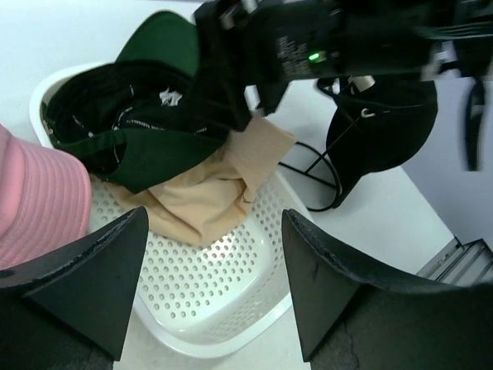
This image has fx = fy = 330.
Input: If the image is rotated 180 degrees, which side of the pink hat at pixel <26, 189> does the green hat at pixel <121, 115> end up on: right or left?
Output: Left
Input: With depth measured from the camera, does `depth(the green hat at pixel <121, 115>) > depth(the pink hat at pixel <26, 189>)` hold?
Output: Yes
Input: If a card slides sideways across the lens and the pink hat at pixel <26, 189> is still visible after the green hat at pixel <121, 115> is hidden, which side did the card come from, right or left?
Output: Right
